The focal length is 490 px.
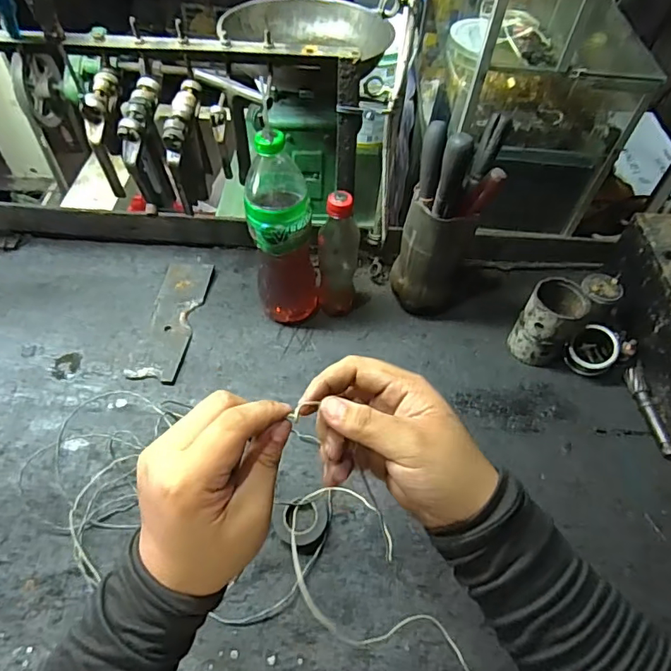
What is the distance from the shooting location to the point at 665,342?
2.067 ft

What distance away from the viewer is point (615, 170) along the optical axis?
37.49 inches

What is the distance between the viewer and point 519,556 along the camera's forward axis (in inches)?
10.52

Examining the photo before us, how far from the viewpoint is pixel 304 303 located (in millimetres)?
701

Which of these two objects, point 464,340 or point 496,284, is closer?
point 464,340

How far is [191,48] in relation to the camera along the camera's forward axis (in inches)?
20.55

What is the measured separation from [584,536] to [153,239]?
0.719 metres

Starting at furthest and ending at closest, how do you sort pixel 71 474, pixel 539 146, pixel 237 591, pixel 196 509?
pixel 539 146 > pixel 71 474 > pixel 237 591 > pixel 196 509

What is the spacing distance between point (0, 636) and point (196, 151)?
1.785ft

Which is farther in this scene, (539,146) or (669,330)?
(539,146)

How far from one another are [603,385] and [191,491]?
60.9cm

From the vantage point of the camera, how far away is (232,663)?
47.4 centimetres

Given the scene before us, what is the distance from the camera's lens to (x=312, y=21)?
0.796m

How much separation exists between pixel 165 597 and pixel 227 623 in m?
0.290

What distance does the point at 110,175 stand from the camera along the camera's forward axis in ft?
1.846

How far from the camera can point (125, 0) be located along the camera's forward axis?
7.489ft

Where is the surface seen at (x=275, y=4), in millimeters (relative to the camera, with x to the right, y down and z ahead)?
(-94, -515, 768)

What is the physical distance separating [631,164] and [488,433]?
0.693 m

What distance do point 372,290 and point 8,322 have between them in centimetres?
53.2

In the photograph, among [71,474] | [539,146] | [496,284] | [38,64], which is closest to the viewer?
[71,474]

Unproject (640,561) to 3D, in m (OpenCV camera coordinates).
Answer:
(0.329, 0.243, 0.532)

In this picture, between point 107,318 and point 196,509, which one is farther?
point 107,318

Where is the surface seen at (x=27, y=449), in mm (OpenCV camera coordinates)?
(-371, 137, 594)
